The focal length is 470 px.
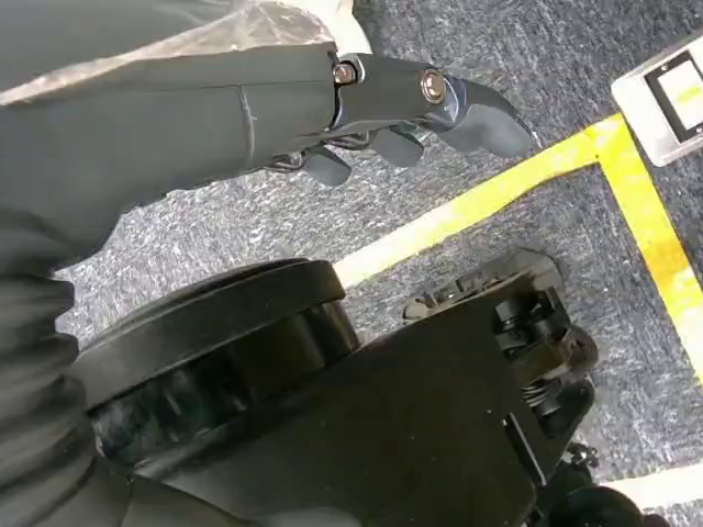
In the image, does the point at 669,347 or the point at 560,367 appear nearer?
the point at 560,367

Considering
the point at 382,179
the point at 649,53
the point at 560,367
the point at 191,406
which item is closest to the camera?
the point at 191,406

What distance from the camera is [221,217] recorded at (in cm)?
87.3

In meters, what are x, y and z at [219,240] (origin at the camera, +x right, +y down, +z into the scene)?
(-0.237, -0.041, 0.881)

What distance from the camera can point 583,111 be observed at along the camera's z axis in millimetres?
579

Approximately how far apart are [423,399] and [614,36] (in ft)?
1.920

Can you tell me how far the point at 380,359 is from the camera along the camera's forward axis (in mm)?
176

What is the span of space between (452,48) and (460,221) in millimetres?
241

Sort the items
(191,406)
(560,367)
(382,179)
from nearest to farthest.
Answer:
(191,406) → (560,367) → (382,179)

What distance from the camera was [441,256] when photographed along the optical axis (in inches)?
27.19

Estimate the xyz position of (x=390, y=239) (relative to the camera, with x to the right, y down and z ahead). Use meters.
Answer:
(0.062, -0.036, 0.725)

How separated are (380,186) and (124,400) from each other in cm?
60.3

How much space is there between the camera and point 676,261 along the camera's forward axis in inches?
21.61

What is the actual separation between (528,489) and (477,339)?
0.066 metres

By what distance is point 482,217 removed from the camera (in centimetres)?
65.6

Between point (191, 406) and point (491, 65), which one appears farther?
point (491, 65)

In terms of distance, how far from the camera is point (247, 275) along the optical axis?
6.54 inches

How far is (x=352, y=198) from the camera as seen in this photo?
747mm

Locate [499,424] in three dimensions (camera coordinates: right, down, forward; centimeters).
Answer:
(6.3, 6.9, 19.6)

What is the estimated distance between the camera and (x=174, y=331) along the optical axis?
0.498 ft

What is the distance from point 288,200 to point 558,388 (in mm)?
621

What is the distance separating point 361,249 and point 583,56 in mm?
410

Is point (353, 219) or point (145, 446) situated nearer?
point (145, 446)
